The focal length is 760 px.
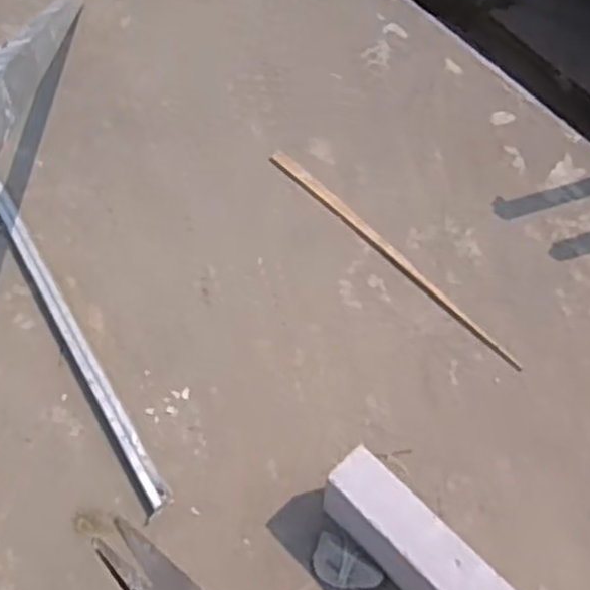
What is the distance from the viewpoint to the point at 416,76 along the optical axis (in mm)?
1844

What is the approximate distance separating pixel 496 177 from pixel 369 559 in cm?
85.1

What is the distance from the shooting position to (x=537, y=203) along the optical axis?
164.1cm

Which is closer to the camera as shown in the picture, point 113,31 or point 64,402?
point 64,402

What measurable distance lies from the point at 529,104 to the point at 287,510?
1.080 metres

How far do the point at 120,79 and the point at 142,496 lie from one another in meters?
1.014

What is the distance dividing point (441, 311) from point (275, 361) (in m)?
0.339

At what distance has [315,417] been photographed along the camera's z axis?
1.410 m

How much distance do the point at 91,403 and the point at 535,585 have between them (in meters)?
0.797

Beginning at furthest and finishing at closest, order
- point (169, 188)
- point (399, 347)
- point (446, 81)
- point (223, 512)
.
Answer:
point (446, 81) > point (169, 188) > point (399, 347) > point (223, 512)

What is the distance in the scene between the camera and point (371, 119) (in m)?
1.766

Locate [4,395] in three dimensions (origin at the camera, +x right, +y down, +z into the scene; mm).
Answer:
(-545, 188, 1399)

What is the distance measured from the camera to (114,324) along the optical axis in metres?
1.484

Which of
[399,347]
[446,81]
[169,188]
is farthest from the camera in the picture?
[446,81]

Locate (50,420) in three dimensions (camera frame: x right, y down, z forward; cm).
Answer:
(-45.1, 23.1, 138.5)

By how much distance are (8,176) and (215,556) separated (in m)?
0.941

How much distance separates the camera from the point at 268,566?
4.196ft

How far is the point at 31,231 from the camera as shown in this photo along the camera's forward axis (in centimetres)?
157.6

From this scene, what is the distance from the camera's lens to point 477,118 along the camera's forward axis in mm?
1770

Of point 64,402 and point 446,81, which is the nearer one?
point 64,402

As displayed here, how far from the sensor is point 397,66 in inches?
73.32

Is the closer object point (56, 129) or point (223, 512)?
point (223, 512)

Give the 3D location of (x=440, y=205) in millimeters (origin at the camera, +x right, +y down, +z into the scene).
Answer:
(304, -192, 1649)
